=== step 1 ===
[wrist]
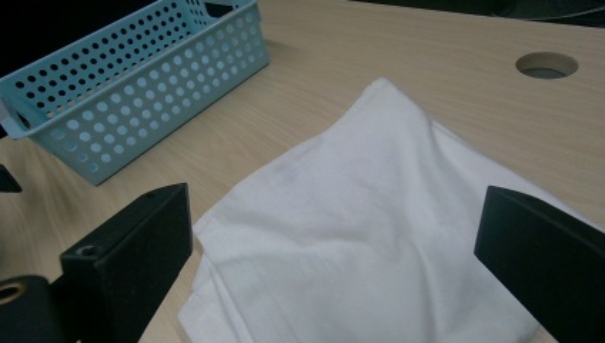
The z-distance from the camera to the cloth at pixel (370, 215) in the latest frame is 0.214 m.
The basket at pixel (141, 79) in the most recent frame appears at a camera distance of 0.321 m.
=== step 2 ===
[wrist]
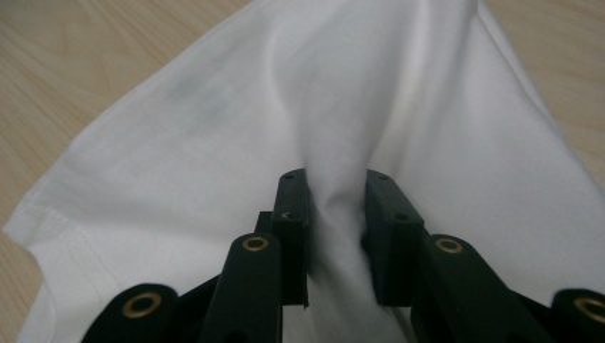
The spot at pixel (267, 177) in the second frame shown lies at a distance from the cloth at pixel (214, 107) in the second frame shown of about 0.039 m.
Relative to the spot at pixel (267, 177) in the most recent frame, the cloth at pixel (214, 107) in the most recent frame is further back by 0.020 m.
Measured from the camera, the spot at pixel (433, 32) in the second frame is 0.108 m away.
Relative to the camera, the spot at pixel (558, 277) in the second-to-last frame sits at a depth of 0.061 m.
